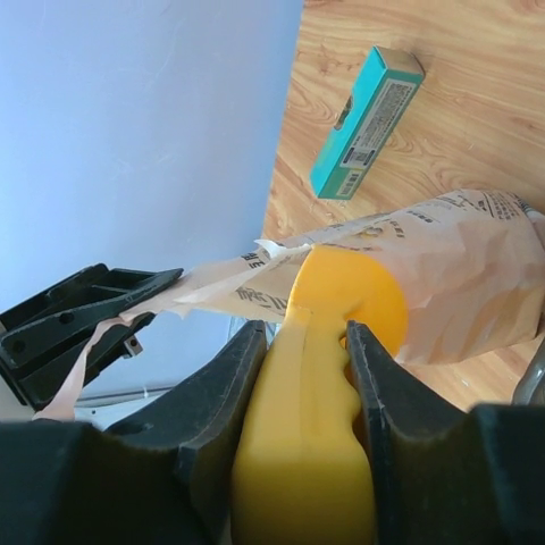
Prompt: Could a parallel gripper set to 3 centimeters close around the teal box? (Y/N)
Response: N

Prompt: How long is the teal box at its longest point? Measure in centimeters. Roughly is fine. Digits only.
Response: 19

Prompt: Depth estimate for the yellow scoop, please. Measure in centimeters. Roughly is fine. Digits only.
Response: 7

